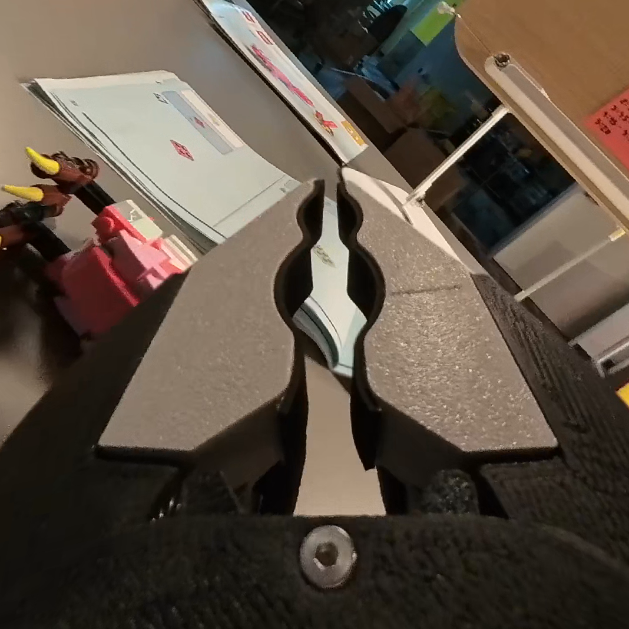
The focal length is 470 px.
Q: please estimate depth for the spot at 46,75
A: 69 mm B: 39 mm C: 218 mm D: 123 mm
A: C: 218 mm
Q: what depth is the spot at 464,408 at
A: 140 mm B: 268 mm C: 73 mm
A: C: 73 mm
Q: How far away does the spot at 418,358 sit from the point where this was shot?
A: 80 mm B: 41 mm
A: A: 80 mm
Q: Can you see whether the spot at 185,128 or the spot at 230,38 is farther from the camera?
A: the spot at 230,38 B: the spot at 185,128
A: A: the spot at 230,38
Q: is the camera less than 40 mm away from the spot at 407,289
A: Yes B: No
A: B: No
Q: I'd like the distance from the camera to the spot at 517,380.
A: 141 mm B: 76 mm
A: B: 76 mm
